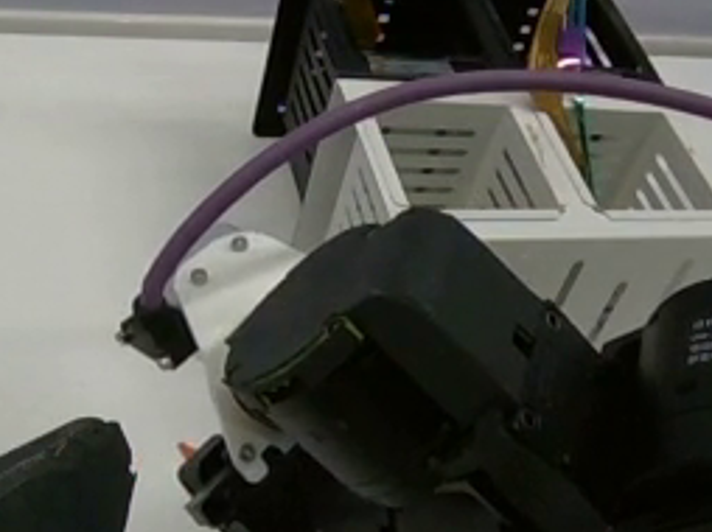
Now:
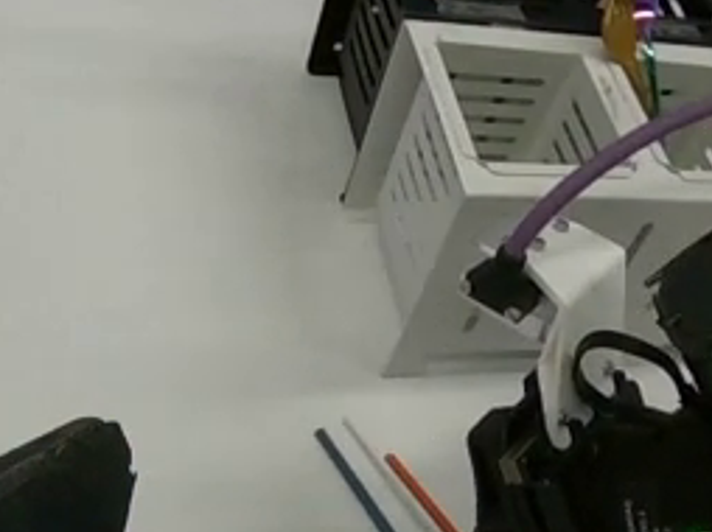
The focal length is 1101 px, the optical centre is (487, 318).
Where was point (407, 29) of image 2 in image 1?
[340, 87]
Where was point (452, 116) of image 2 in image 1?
[384, 168]
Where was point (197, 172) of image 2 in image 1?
[146, 233]
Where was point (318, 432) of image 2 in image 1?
hidden
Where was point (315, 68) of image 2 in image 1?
[260, 129]
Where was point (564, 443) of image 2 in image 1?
moved
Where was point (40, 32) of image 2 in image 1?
out of view
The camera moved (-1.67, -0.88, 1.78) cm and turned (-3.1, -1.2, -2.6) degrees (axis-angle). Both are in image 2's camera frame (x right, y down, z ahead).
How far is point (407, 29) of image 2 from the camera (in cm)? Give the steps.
Same point in image 1: (340, 87)
Lens distortion: small
With the camera's turn undone = (340, 87) rotated by (3.1, 1.2, 2.6) degrees = (374, 19)
Shift in x = 374 − 407 = -33 px
Pixels from centre = 374 − 487 = -113 px
Depth = (focal length × move right − pixels from centre × move ahead) ÷ shift = (1101 × (-1.67) − (-113) × 1.78) ÷ (-33) = (-1838.67 − (-201.14)) ÷ (-33) = -1637.53 ÷ (-33) = 49.6 cm
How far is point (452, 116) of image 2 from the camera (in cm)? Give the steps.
Same point in image 1: (384, 168)
Lens distortion: small
With the camera's turn undone = (384, 168) rotated by (3.1, 1.2, 2.6) degrees = (415, 103)
Shift in x = 415 − 452 = -37 px
Pixels from centre = 415 − 487 = -72 px
Depth = (focal length × move right − pixels from centre × move ahead) ÷ shift = (1101 × (-1.67) − (-72) × 1.78) ÷ (-37) = (-1838.67 − (-128.16)) ÷ (-37) = -1710.51 ÷ (-37) = 46.2 cm
